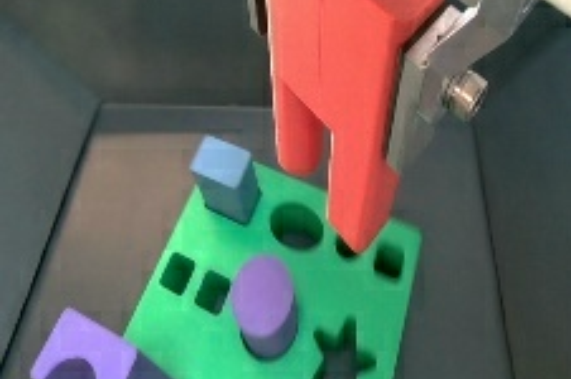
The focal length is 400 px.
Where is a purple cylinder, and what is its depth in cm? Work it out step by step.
Position in the image: (266, 301)
Edge pixels: (231, 308), (296, 308)
Apparent span = 296 - 231 = 65 px
Physical span: about 5.1 cm
Depth = focal length * physical span / apparent span = 400 * 5.1 / 65 = 31.4 cm
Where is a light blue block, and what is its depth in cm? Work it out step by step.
Position in the image: (223, 175)
Edge pixels: (194, 162), (259, 194)
Apparent span = sqrt((259 - 194)^2 + (194 - 162)^2) = 72 px
Physical span: about 6.8 cm
Depth = focal length * physical span / apparent span = 400 * 6.8 / 72 = 37.8 cm
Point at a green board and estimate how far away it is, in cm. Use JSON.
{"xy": [385, 312], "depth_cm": 34.8}
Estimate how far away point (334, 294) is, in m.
0.357
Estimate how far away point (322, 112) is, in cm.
14.3
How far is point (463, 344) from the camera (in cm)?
38.1
